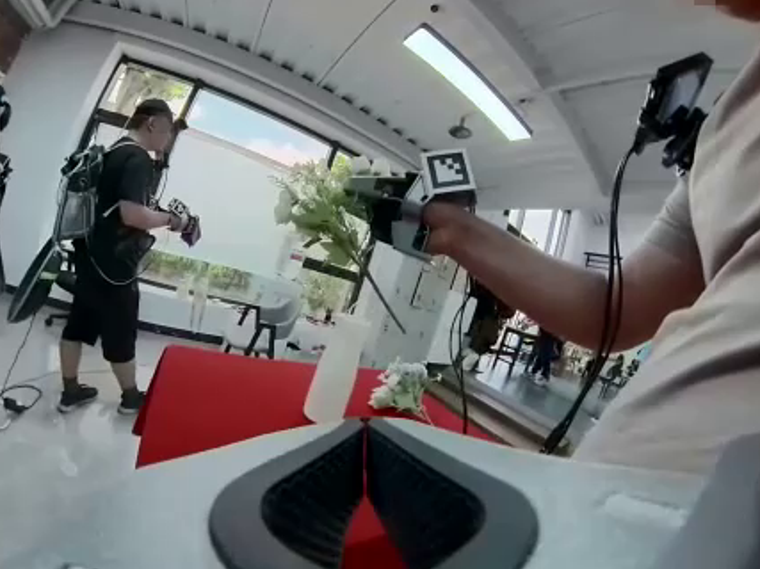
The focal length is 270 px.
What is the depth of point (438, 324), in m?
3.456
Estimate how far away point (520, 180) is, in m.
3.125
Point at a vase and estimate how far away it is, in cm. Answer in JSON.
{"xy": [333, 365], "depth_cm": 53.9}
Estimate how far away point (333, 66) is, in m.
2.104
